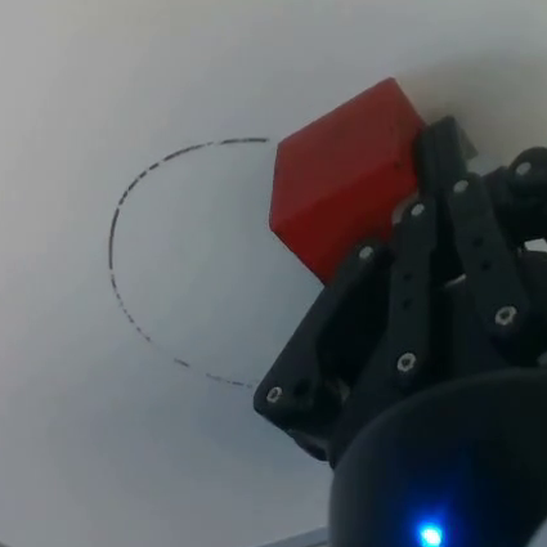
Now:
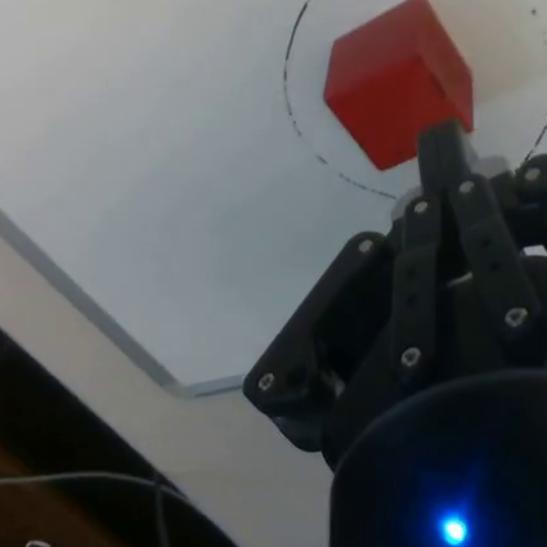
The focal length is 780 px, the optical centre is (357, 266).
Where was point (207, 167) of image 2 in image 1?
[55, 385]
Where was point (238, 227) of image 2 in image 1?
[108, 438]
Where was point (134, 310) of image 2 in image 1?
[17, 531]
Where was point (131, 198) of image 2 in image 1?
out of view
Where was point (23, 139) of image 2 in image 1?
out of view
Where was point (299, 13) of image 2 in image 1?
[112, 223]
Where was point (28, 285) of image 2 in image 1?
out of view
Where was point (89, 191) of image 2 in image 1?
out of view
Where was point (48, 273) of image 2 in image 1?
out of view
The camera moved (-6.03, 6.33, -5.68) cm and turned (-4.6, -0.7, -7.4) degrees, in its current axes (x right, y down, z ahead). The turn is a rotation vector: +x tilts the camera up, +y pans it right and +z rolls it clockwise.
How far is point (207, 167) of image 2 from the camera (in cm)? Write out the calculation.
In image 1: (55, 385)
Lens distortion: small
With the camera's turn undone = (55, 385) rotated by (4.6, 0.7, 7.4) degrees = (59, 283)
Parallax in x = 59 - 207 = -148 px
Pixels from centre = 59 - 357 = -298 px
Depth = (focal length * move right - pixels from centre * move ahead) / parallax = (780 * (-6.03) - (-298) * (-5.68)) / (-148) = (-4703.4 - 1692.64) / (-148) = -6396.04 / (-148) = 43.2 cm
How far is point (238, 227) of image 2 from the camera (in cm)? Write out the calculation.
In image 1: (108, 438)
Lens distortion: small
With the camera's turn undone = (108, 438) rotated by (4.6, 0.7, 7.4) degrees = (106, 341)
Parallax in x = 106 - 238 = -132 px
Pixels from centre = 106 - 357 = -251 px
Depth = (focal length * move right - pixels from centre * move ahead) / parallax = (780 * (-6.03) - (-251) * (-5.68)) / (-132) = (-4703.4 - 1425.68) / (-132) = -6129.08 / (-132) = 46.4 cm
